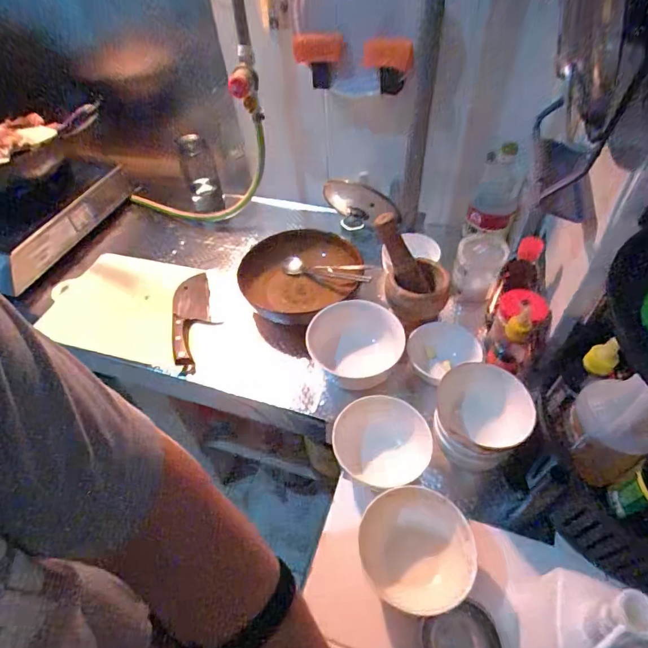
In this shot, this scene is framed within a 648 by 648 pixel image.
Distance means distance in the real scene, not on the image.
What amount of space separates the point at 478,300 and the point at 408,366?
208 millimetres

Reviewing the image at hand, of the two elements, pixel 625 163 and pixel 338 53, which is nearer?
pixel 625 163

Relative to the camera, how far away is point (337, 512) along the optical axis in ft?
1.76

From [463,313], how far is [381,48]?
44.4cm

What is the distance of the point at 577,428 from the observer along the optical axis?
0.49 meters

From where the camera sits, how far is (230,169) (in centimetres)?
98.9

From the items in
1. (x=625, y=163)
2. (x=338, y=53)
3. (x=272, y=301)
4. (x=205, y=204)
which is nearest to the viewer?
(x=625, y=163)

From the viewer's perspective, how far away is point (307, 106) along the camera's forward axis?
0.85 metres

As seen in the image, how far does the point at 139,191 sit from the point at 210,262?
33.1 cm

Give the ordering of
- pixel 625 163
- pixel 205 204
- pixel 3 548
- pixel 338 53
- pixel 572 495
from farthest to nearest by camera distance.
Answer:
pixel 205 204, pixel 338 53, pixel 572 495, pixel 625 163, pixel 3 548

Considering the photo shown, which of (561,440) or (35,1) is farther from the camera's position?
(35,1)

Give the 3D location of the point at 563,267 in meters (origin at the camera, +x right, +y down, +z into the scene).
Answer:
(0.362, -0.085, 0.637)

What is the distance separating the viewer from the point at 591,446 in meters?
0.48

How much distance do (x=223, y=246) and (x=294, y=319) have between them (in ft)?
0.97

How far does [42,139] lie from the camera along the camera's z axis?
0.82 m

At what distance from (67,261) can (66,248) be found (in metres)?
0.03

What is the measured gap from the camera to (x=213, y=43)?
0.63 m

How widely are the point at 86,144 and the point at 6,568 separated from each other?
1013mm

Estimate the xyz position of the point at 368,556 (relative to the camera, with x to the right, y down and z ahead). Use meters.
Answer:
(0.054, 0.278, 0.504)

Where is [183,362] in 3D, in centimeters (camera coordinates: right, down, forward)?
(-23.0, 6.3, 69.0)

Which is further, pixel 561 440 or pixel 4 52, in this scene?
pixel 4 52

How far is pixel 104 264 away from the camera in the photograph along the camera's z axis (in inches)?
34.06

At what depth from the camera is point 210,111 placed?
2.725 feet
